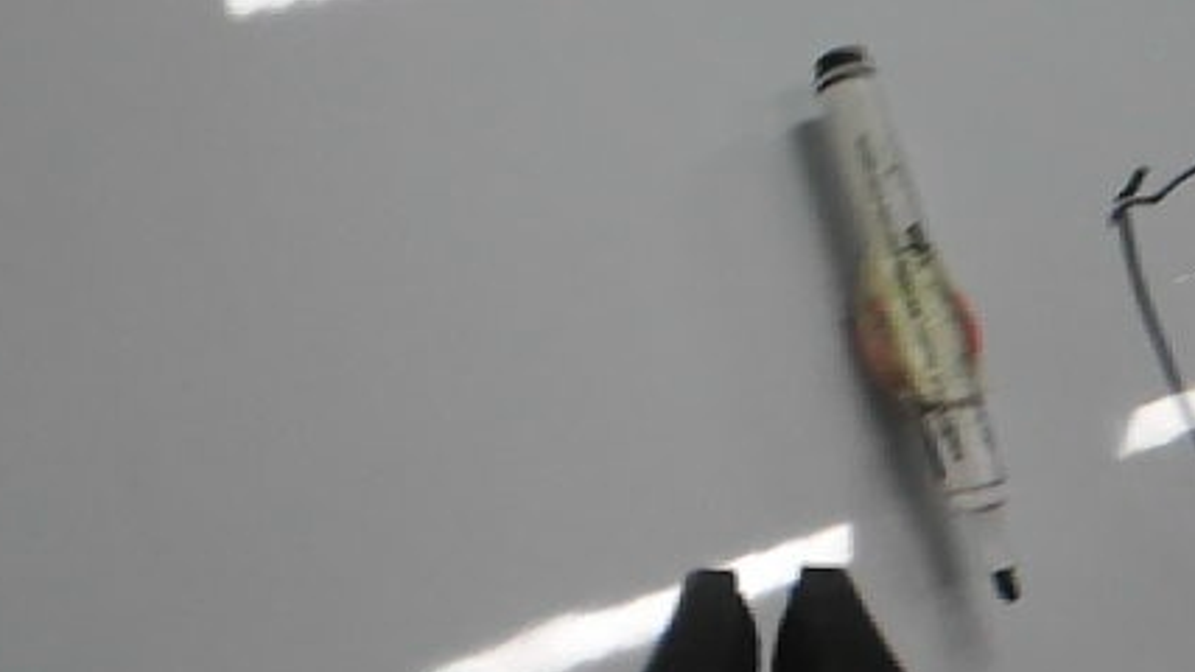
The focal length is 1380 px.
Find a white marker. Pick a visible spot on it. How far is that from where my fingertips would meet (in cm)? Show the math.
Where the fingertips would meet: pixel (761, 667), depth ≈ 11.6 cm
White marker: pixel (916, 323), depth ≈ 31.5 cm
Forward = object depth - fingertip depth = 31.5 - 11.6 = 19.9 cm
Right of the fingertips ≈ 3.5 cm
Down from the fingertips ≈ -2.2 cm
Straight-line distance = sqrt(forward^2 + right^2 + down^2) = sqrt(19.9^2 + 3.5^2 + (-2.2)^2) = 20.3 cm
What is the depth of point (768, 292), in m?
0.333
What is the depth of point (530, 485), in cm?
30.3
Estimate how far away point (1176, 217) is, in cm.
37.6
